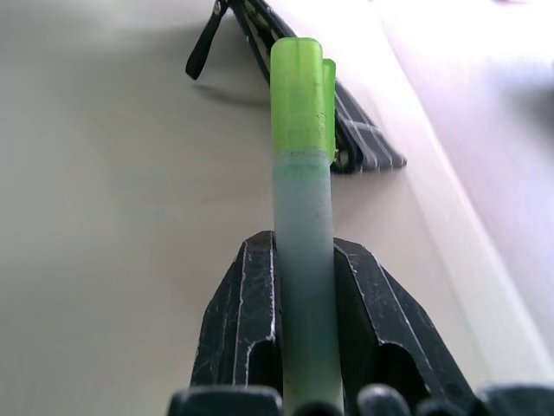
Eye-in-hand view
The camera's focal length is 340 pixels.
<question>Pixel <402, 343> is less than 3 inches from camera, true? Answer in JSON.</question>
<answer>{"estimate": true}</answer>
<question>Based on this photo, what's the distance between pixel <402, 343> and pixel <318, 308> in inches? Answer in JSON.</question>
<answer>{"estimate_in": 0.9}</answer>
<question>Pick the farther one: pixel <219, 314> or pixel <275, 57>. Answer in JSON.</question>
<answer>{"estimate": "pixel <275, 57>"}</answer>
